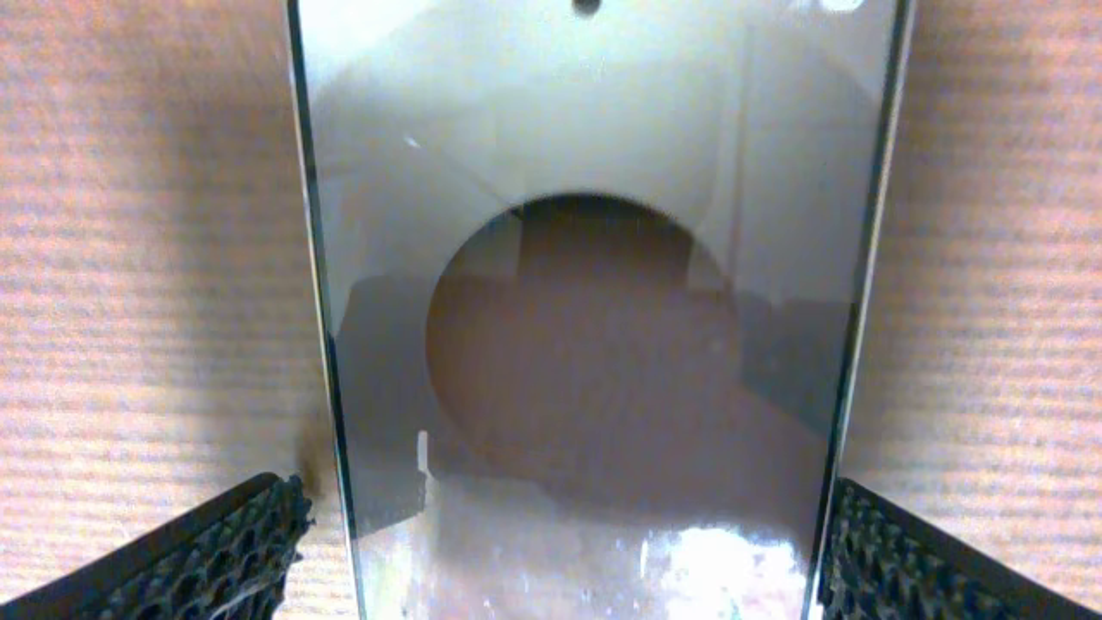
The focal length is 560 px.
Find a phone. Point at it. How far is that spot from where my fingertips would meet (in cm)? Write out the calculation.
Where the fingertips would meet: at (549, 508), depth ~ 9.5 cm
Phone: at (594, 166), depth ~ 8.0 cm
Forward = object depth - fingertip depth = 8.0 - 9.5 = -1.5 cm
Right of the fingertips ~ 0.7 cm
Down from the fingertips ~ -5.4 cm
Distance = sqrt(forward**2 + right**2 + down**2) = sqrt((-1.5)**2 + 0.7**2 + (-5.4)**2) = 5.6 cm
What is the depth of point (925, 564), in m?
0.071
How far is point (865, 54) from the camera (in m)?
0.076
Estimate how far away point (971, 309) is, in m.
0.087
